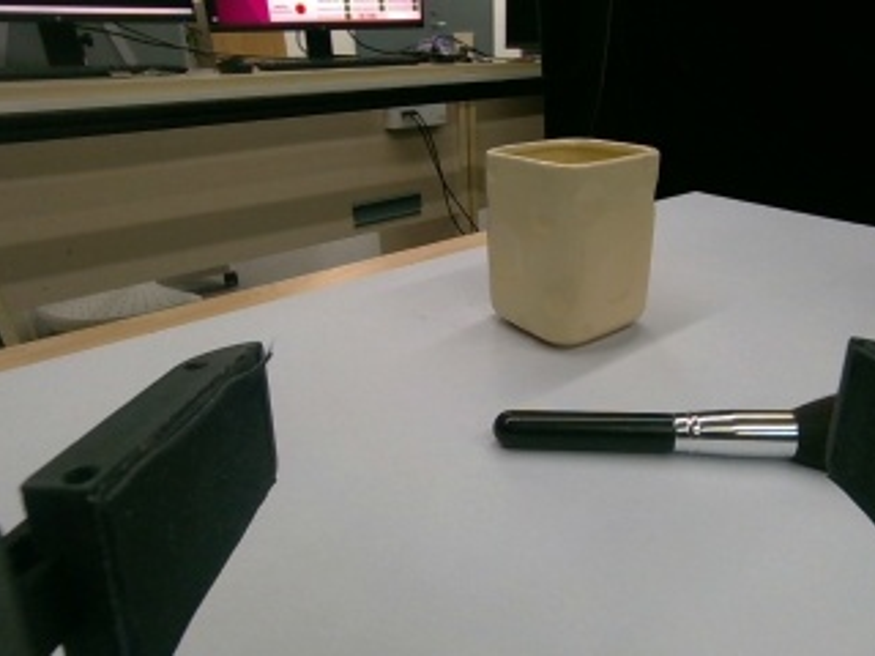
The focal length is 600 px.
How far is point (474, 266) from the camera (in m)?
0.496
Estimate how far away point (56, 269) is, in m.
1.245
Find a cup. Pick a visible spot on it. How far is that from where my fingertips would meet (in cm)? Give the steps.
Where the fingertips would meet: at (538, 367), depth ≈ 11.4 cm
Cup: at (570, 184), depth ≈ 30.7 cm
Ahead = object depth - fingertip depth = 30.7 - 11.4 = 19.3 cm
Right of the fingertips ≈ 3.3 cm
Down from the fingertips ≈ -8.2 cm
Total distance = √(ahead² + right² + down²) = √(19.3² + 3.3² + (-8.2)²) = 21.2 cm
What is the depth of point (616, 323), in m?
0.364
